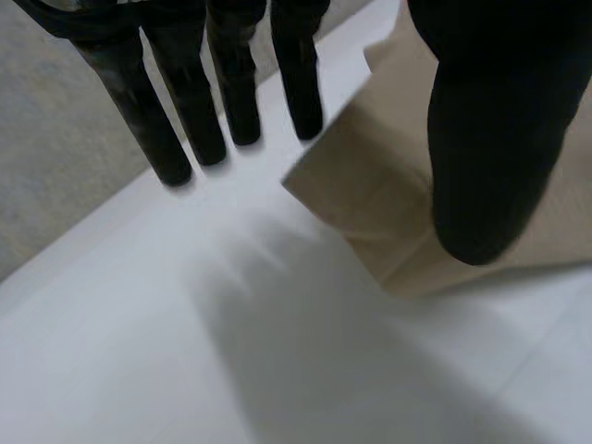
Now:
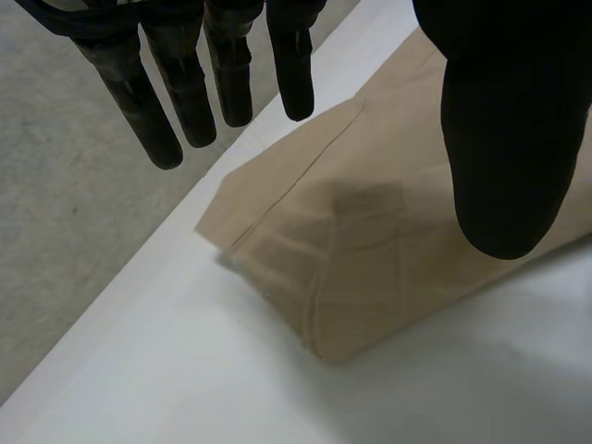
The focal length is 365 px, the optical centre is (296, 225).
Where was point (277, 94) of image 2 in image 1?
[345, 21]
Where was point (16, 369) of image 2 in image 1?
[61, 219]
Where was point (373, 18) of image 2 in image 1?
out of view
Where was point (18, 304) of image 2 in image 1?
[73, 161]
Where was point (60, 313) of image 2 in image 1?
[107, 179]
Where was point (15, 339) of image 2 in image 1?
[64, 191]
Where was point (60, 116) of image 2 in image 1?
out of view
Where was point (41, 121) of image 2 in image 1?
out of view
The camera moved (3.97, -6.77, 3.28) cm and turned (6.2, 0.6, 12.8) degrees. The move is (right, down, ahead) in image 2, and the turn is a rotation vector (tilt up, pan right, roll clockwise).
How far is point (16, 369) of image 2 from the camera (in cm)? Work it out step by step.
In image 1: (61, 219)
Lens distortion: small
Without the rotation = (61, 219) rotated by (-6.2, -0.6, -12.8) degrees = (62, 312)
Shift in y = 312 − 369 = -57 px
Pixels from centre = 312 − 225 = 87 px
Depth = (focal length × move down − pixels from centre × move ahead) / shift = (365 × (-6.77) − 87 × 3.28) / (-57) = (-2471.05 − 285.36) / (-57) = -2756.41 / (-57) = 48.4 cm
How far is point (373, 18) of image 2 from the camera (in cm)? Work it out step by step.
In image 1: out of view, so can't triangulate
Depth by eye ≈ 55.0 cm
